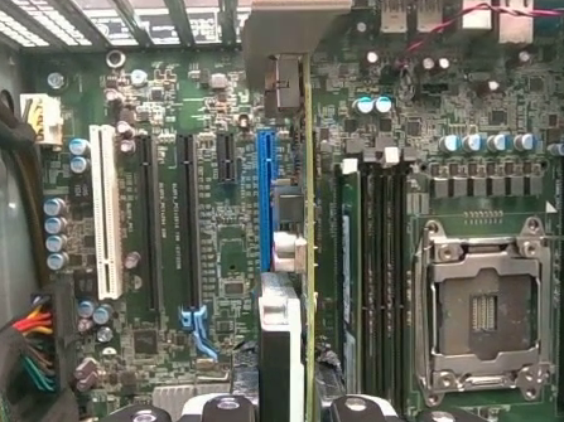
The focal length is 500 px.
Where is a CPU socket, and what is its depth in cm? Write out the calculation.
Location: (482, 289)
Edge pixels: (481, 238), (484, 389)
Size in pixels = √((484 − 481)² + (389 − 238)²) = 151 px
Physical size ≈ 8.3 cm
Depth = focal length × physical size / size in pixels = 500 × 8.3 / 151 = 27.5 cm
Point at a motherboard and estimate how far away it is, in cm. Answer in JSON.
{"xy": [471, 151], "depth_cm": 25.9}
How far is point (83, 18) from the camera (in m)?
0.202
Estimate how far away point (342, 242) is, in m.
0.255
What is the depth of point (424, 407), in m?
0.271
